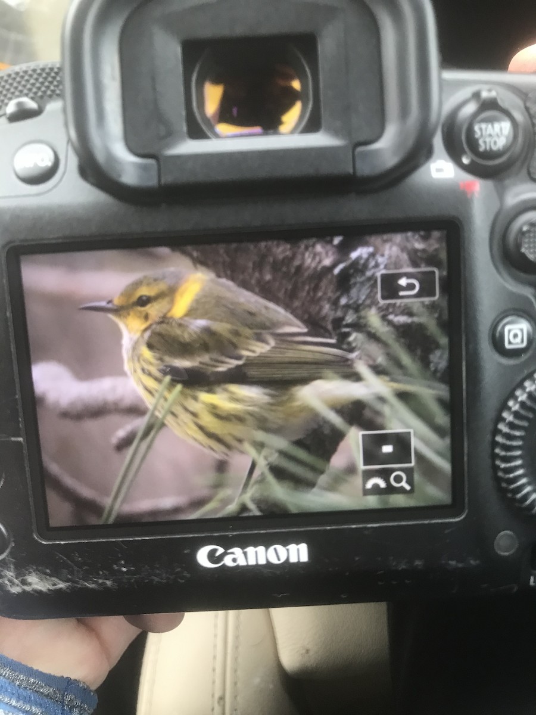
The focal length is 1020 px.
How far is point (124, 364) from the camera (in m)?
0.177
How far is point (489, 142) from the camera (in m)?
0.170
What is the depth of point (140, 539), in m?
0.181
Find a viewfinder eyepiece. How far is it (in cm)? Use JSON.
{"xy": [251, 88], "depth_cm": 17.2}
